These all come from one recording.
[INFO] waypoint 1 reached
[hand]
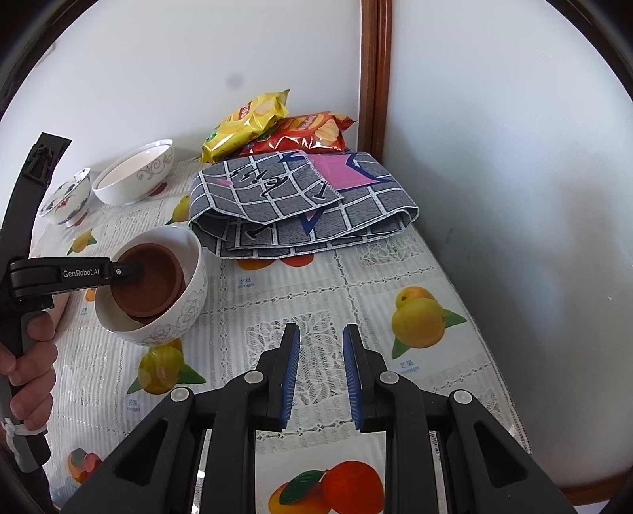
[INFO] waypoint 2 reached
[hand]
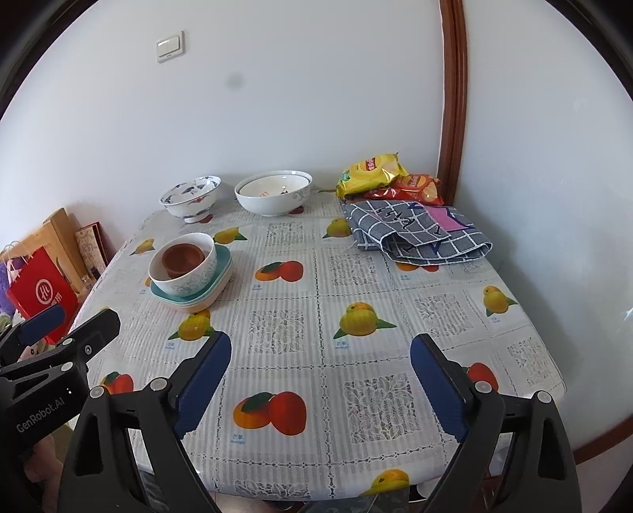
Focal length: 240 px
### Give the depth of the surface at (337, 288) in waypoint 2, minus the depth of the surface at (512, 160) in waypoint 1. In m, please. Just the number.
0.168

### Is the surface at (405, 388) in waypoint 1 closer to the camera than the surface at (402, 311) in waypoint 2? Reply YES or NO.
YES

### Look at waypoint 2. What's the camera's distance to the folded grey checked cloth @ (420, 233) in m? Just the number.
0.449

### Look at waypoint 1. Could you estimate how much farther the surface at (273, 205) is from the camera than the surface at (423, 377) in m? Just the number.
0.096

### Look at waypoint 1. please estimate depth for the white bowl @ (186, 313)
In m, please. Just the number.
0.168

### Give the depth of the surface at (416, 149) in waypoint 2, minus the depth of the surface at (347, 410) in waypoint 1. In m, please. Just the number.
0.498

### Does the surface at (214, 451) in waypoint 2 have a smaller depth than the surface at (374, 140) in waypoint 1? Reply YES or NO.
YES

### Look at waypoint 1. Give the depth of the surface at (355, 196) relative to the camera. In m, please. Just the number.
0.277

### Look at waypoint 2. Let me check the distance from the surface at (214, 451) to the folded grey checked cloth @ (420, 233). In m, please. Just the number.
0.485

